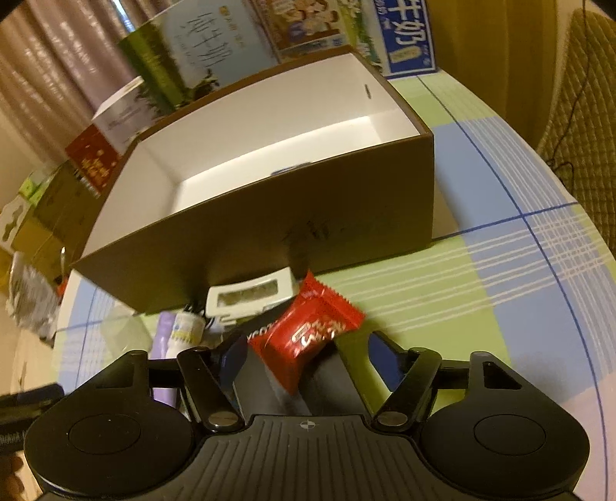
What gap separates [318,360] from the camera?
179 mm

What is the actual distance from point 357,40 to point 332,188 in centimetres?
38.8

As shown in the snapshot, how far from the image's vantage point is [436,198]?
0.27 metres

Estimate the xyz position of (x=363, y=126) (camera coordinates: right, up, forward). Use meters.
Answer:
(0.078, 0.196, 0.364)

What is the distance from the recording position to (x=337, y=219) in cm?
20.5

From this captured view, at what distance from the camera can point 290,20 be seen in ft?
1.11

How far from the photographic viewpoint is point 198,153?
401 millimetres

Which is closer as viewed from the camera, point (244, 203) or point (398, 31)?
point (244, 203)

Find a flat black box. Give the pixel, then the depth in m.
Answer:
(270,385), 0.179 m

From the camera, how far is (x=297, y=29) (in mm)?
352

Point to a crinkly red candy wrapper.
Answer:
(312, 332)

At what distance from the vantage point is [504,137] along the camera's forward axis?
0.28 m

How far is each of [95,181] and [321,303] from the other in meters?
0.60

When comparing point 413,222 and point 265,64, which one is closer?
point 413,222

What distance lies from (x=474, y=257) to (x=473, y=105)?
10.92 inches

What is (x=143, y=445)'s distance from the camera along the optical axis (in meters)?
0.04

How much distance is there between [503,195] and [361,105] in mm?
232

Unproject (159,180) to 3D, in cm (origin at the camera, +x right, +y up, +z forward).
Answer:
(-23.7, 13.8, 40.4)

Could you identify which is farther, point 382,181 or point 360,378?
point 360,378
